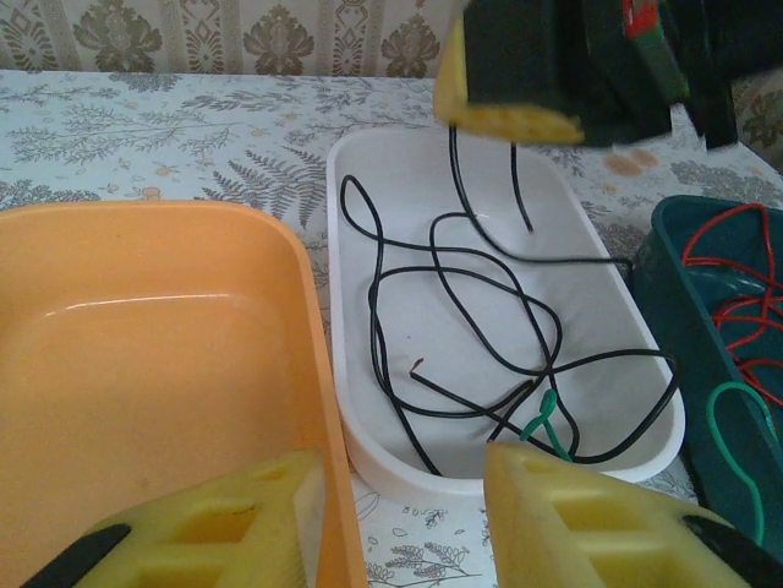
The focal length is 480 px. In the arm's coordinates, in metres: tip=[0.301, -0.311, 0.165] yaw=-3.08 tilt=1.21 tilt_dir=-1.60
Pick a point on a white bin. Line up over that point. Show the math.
White bin: pixel (405, 158)
Where the gripper would land: (352, 569)
Offset right in the image ~ 0.025 m
Offset up in the image ~ 0.263 m
Image right, in the arm's axes = (cos(yaw), sin(yaw)) = (cos(-3.08), sin(-3.08)) = (-0.998, -0.062)
Image up, in the arm's axes = (-sin(yaw), cos(yaw)) = (0.062, -0.998)
Move = offset right * image right + offset up * image up = 0.025 * (-0.998, -0.062) + 0.263 * (0.062, -0.998) = (-0.009, -0.264) m
Target = tip + move = (0.301, -0.311) + (-0.009, -0.264) = (0.292, -0.575) m
Length of the move = sqrt((-0.009)**2 + (-0.264)**2) = 0.264 m
Lined up to begin with (within 0.02 m)? 0.264 >= 0.02, so no
